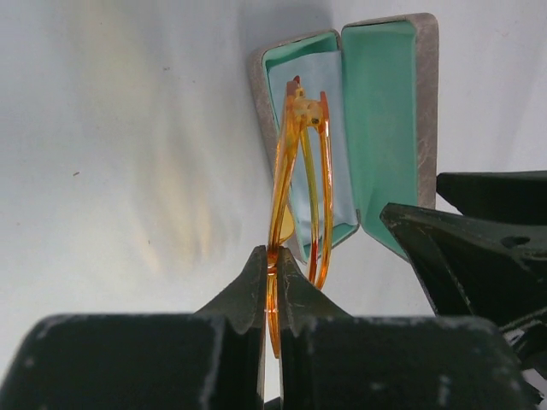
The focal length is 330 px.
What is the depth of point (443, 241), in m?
0.16
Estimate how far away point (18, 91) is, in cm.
14.4
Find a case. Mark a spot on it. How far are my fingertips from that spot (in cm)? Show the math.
Where the fingertips would meet: at (272, 247), depth ≈ 14.9 cm
Case: at (377, 68), depth ≈ 20.8 cm
Ahead = object depth - fingertip depth = 20.8 - 14.9 = 5.9 cm
Right of the fingertips ≈ 6.5 cm
Down from the fingertips ≈ -10.5 cm
Distance = sqrt(ahead^2 + right^2 + down^2) = sqrt(5.9^2 + 6.5^2 + (-10.5)^2) = 13.7 cm
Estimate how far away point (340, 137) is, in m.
0.26
